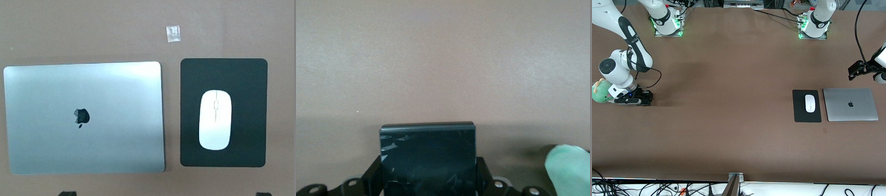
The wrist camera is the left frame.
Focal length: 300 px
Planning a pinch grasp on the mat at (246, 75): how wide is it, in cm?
16.2 cm
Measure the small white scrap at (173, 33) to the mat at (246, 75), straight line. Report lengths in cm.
15.7 cm
